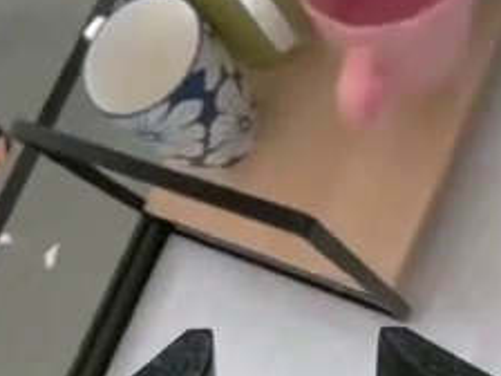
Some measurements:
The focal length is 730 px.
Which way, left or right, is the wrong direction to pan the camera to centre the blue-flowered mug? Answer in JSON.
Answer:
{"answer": "right"}
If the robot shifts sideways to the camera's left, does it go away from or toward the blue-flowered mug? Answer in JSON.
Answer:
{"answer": "toward"}
